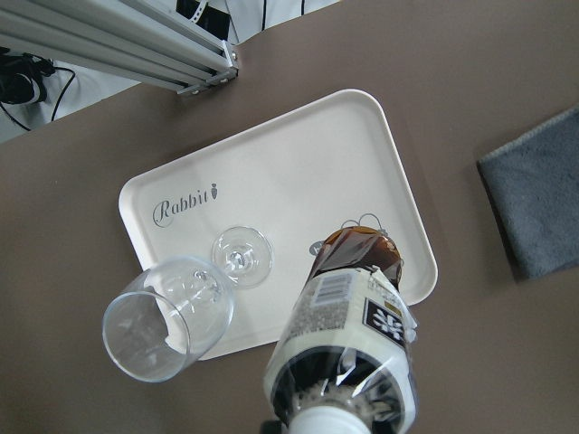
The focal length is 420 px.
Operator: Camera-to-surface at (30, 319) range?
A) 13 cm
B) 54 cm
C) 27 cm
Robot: B
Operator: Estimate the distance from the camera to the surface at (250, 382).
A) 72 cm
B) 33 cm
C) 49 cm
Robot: C
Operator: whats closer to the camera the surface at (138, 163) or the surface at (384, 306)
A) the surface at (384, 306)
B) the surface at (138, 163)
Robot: A
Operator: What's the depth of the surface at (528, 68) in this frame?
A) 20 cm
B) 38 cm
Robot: B
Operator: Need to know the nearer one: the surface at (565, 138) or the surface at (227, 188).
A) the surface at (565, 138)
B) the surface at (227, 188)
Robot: A
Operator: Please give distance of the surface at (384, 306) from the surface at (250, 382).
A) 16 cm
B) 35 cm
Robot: B
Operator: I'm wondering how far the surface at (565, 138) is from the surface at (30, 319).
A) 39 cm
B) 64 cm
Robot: B
